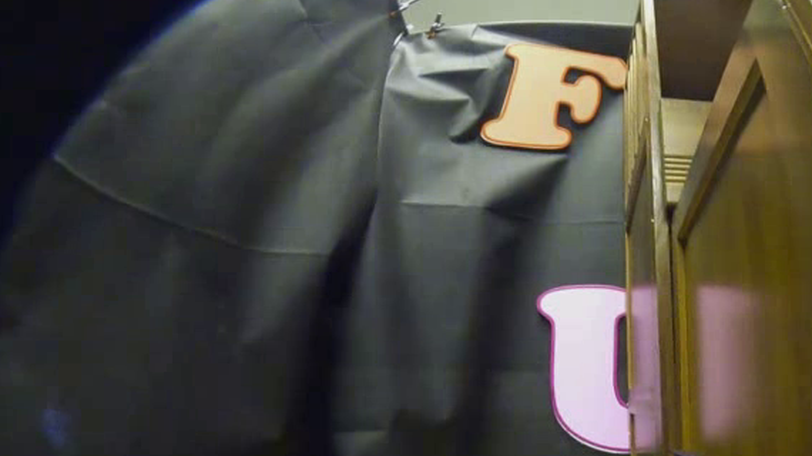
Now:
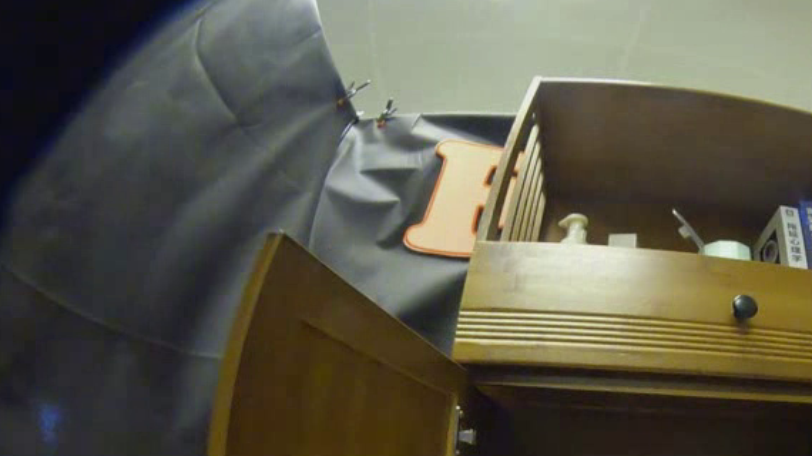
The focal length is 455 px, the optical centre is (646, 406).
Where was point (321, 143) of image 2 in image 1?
[378, 48]
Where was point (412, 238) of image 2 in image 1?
[491, 133]
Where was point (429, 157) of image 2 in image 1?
[498, 58]
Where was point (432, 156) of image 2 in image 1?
[501, 57]
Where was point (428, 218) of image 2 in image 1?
[505, 114]
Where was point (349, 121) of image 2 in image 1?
[399, 33]
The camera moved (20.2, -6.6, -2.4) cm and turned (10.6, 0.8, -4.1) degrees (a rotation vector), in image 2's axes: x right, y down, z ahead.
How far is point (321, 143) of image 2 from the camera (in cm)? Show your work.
Same point in image 1: (378, 48)
Lens distortion: too large to triangulate
Depth by eye ≈ 55.5 cm
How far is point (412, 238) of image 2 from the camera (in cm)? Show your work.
Same point in image 1: (491, 133)
Lens distortion: too large to triangulate
Depth by eye ≈ 72.2 cm
